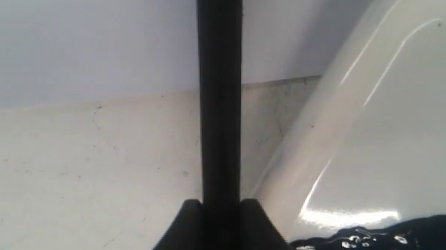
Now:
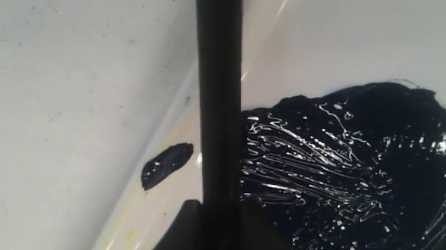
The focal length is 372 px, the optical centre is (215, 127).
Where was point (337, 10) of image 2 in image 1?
[396, 145]
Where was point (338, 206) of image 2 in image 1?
out of view
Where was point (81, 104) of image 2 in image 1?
[134, 231]
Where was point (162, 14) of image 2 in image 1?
hidden
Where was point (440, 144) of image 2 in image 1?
out of view
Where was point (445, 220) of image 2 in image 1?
out of view
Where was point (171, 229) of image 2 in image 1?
on the gripper
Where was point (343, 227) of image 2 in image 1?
out of view
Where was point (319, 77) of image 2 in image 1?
[379, 209]
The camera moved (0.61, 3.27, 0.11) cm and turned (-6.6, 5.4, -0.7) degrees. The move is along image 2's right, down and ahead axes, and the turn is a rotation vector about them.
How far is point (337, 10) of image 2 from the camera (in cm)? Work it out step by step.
In image 1: (396, 145)
Lens distortion: small
Corrected for the turn = (396, 145) rotated by (6.6, -5.4, 0.7) degrees = (355, 104)
Shift in y = 104 - 10 = 94 px
Pixels from centre = 104 - 127 = -23 px
Depth = (focal length · move down - pixels from centre · move ahead) / shift = (372 · 3.27 - (-23) · 0.11) / 94 = (1216.44 - (-2.53)) / 94 = 1218.97 / 94 = 13.0 cm
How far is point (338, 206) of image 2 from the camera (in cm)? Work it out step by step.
In image 1: out of view, so can't triangulate
Depth by eye ≈ 16.2 cm
